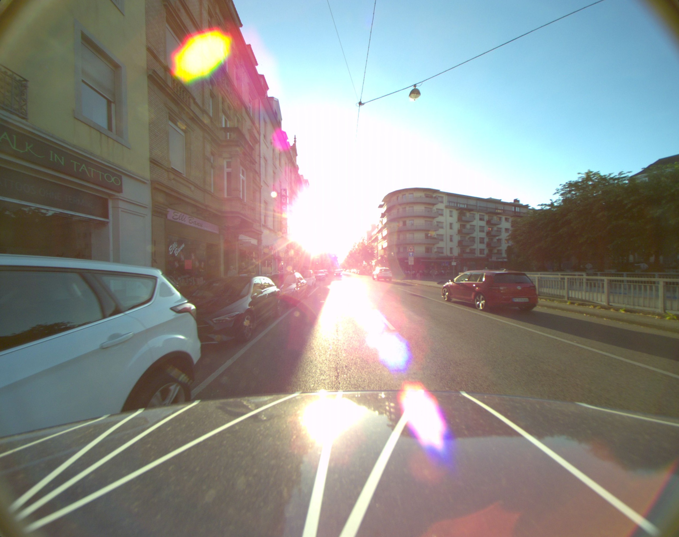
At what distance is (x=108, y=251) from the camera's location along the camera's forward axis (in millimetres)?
6946

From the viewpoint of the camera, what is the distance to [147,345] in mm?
1966

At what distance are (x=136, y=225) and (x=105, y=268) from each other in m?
1.61

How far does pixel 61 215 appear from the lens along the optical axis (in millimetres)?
5777

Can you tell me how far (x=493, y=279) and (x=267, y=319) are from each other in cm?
758

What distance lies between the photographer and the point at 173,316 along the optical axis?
2.49 metres

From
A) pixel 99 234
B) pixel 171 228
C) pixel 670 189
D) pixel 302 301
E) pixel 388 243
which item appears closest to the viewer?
pixel 99 234

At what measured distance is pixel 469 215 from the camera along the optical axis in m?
56.1

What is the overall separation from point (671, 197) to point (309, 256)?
1809 inches

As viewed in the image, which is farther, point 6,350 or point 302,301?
point 302,301

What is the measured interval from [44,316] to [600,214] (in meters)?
25.8

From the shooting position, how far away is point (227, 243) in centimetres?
1432

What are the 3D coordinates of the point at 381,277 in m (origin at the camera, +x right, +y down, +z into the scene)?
(5.04, 0.77, 29.27)

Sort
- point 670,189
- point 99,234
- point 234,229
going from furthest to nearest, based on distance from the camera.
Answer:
point 670,189 > point 234,229 > point 99,234

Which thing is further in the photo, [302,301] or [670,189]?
[670,189]

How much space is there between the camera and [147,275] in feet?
24.9

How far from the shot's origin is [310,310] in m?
9.89

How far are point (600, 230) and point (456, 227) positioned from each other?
3813 cm

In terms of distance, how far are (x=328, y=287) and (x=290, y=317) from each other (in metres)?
13.3

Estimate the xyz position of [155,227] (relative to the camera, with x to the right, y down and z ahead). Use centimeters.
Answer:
(-651, -154, 840)

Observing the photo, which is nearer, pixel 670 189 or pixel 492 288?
pixel 492 288

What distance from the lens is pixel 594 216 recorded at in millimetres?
18073

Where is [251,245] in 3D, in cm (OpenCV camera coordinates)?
(-557, -157, 1485)
